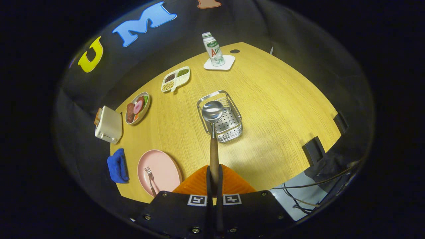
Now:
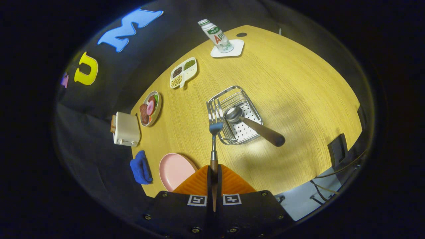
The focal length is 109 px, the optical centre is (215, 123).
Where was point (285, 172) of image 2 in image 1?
[262, 170]
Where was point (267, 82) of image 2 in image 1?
[248, 94]
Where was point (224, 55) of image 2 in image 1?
[215, 68]
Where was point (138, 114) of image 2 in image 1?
[123, 112]
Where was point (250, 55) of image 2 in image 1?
[238, 70]
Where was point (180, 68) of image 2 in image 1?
[173, 74]
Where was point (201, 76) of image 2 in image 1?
[192, 84]
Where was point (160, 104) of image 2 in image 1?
[148, 105]
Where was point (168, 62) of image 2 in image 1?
[164, 67]
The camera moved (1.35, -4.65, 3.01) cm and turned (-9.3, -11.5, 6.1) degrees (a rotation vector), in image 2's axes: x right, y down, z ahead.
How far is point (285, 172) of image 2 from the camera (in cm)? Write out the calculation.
Match in image 1: (262, 170)
Lens distortion: too large to triangulate
Depth ≈ 18.1 cm
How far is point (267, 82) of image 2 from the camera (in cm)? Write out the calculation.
Match in image 1: (248, 94)
Lens distortion: too large to triangulate
Depth ≈ 25.6 cm
